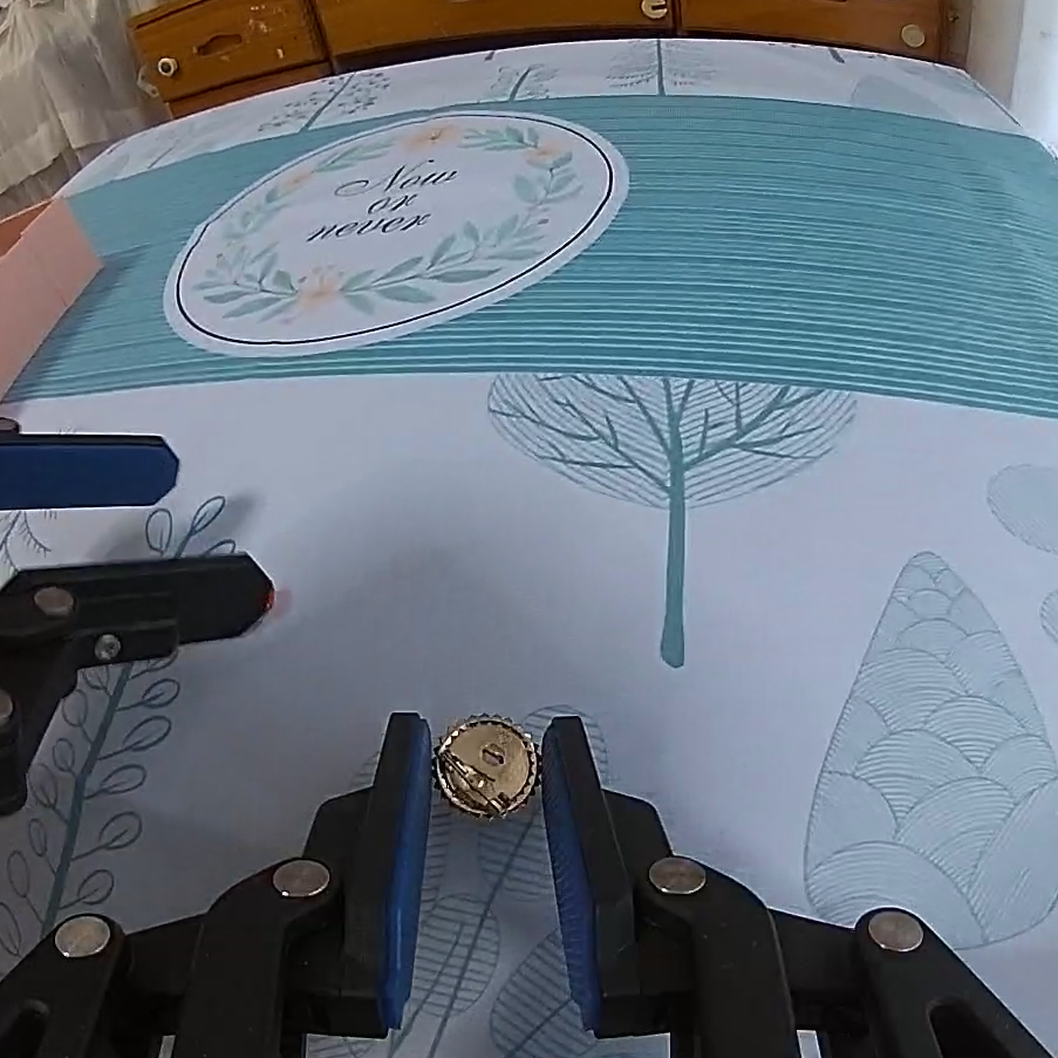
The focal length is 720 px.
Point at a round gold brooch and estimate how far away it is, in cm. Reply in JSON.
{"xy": [484, 768], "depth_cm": 12.7}
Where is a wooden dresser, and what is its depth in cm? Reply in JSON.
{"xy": [545, 0], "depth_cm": 71.4}
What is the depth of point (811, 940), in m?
0.07
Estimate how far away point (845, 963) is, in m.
0.07
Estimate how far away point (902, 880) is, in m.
0.11
